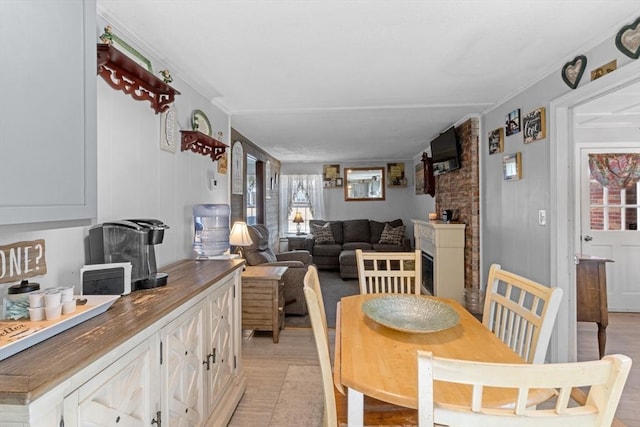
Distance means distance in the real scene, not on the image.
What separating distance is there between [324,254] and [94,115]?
5358 mm

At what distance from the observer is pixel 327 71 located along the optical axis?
2410 millimetres

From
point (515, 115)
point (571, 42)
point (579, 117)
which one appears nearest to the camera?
point (571, 42)

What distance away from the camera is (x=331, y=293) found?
4.81 metres

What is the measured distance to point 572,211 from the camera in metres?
2.42

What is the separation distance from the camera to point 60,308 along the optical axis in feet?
3.38

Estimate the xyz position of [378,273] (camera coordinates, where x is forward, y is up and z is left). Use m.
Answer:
(2.27, -0.42, -0.41)

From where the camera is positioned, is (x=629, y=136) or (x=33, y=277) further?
(x=629, y=136)

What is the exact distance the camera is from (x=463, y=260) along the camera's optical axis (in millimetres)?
3932

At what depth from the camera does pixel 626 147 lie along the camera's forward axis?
12.6ft

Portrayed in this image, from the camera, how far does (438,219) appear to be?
494cm

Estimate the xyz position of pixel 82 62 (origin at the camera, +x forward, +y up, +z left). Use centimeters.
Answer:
(108, 51, 79)

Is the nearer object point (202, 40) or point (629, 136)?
point (202, 40)

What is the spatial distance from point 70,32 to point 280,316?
9.32 ft

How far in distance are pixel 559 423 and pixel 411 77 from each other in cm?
242

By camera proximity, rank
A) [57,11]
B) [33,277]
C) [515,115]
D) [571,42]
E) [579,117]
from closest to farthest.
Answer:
1. [57,11]
2. [33,277]
3. [571,42]
4. [515,115]
5. [579,117]

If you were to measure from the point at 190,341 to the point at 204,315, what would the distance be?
0.17 m

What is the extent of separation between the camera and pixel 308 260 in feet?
15.2

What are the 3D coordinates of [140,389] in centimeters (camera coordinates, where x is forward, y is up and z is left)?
(113, -62, 63)

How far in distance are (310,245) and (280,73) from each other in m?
4.28

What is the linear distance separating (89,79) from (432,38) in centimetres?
179

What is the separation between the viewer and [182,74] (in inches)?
95.1

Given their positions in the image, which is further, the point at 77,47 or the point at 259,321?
the point at 259,321
